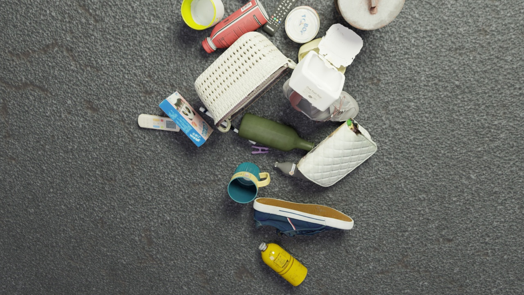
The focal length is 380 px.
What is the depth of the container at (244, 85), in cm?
93.2
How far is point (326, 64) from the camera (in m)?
0.78
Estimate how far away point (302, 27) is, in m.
0.91
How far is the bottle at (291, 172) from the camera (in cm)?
107.9
